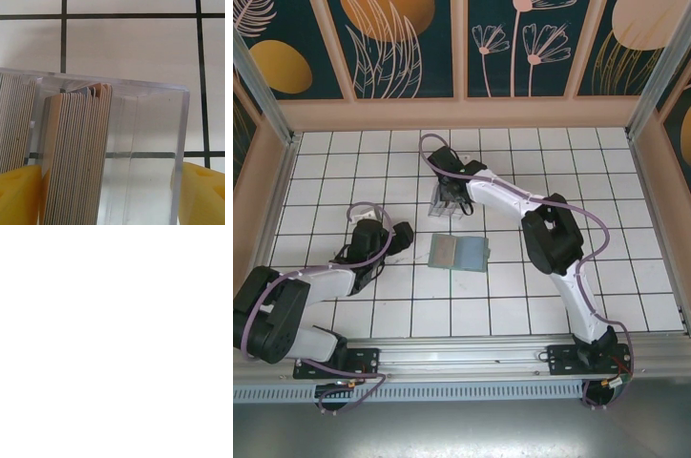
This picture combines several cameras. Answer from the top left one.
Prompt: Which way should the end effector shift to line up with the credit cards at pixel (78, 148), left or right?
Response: Left for the credit cards at pixel (78, 148).

